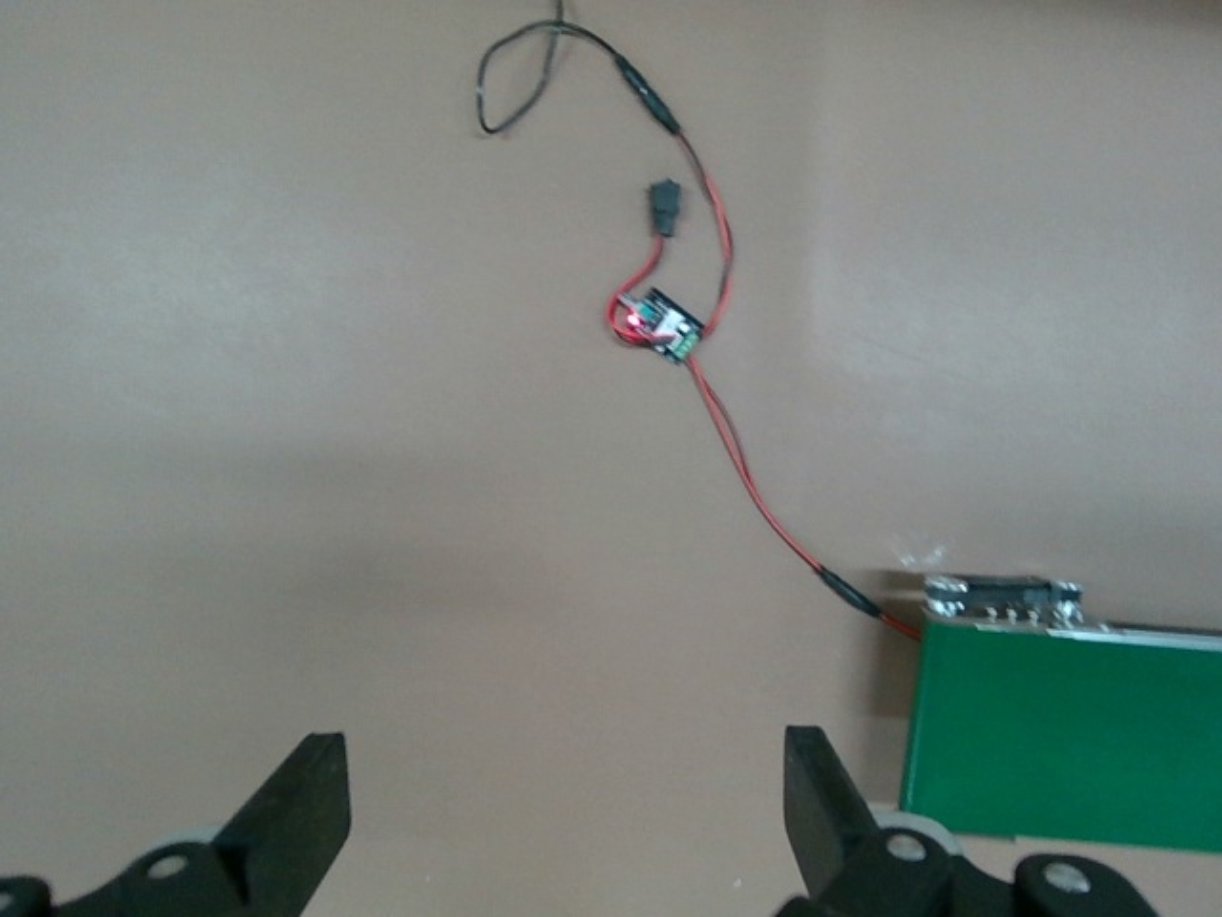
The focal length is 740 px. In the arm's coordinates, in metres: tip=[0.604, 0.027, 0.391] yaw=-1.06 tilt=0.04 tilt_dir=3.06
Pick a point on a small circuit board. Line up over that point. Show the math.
Small circuit board: at (676, 329)
Going straight down, the gripper lands at: (616, 483)
Error right in the picture: about 0.046 m
Error up in the picture: about 0.113 m
Picture right, in the arm's axes = (cos(yaw), sin(yaw)) = (cos(-1.06), sin(-1.06)) = (0.489, -0.872)
Picture up, in the arm's axes = (-sin(yaw), cos(yaw)) = (0.872, 0.489)
Move = error right * picture right + error up * picture up = 0.046 * (0.489, -0.872) + 0.113 * (0.872, 0.489) = (0.121, 0.015) m
Target = tip + move = (0.604, 0.027) + (0.121, 0.015) = (0.725, 0.042) m
Length of the move = sqrt(0.121^2 + 0.015^2) = 0.122 m
Lined up before moving (within 0.02 m)? 0.122 >= 0.02, so no
